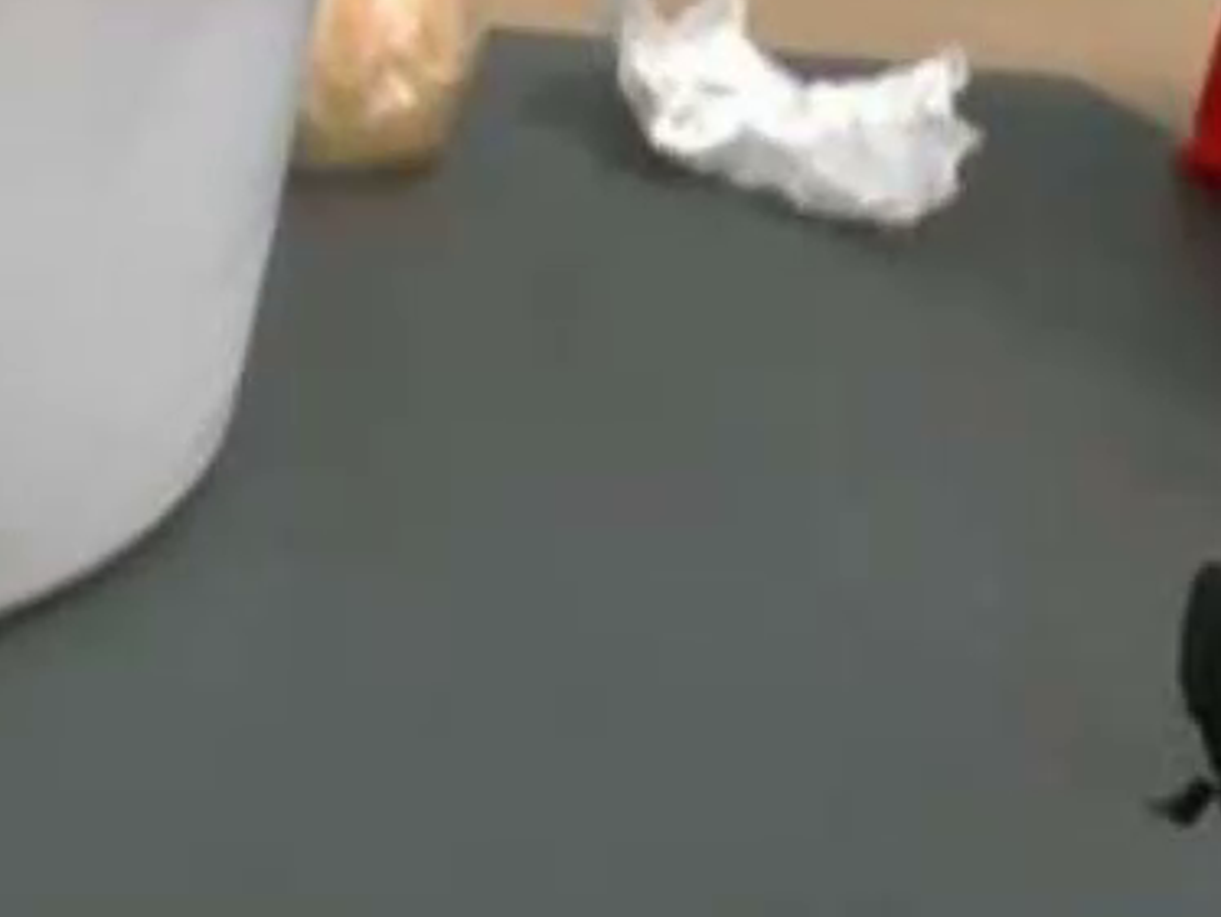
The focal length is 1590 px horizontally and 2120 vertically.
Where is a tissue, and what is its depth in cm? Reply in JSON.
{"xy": [870, 145], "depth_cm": 44.3}
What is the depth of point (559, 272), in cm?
38.8
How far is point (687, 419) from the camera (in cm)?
33.5
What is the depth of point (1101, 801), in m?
0.251
